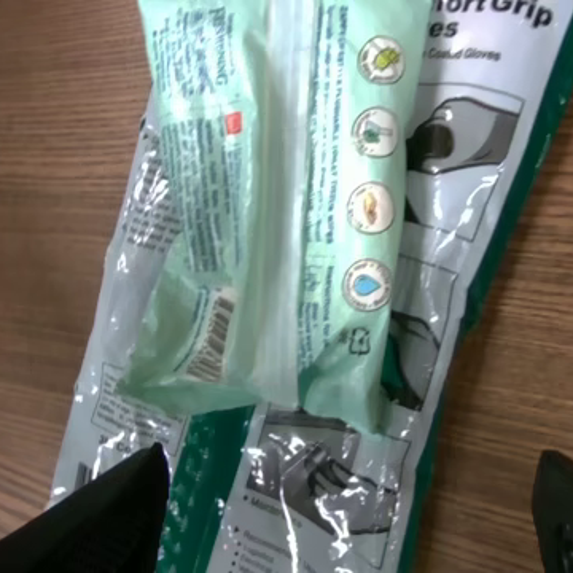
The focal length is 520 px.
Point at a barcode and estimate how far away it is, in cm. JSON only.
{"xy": [204, 366], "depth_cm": 14.1}
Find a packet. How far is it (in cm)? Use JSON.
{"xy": [285, 74], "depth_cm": 12.8}
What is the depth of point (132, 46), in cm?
19.9
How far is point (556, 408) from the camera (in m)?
0.141
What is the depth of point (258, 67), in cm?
12.8
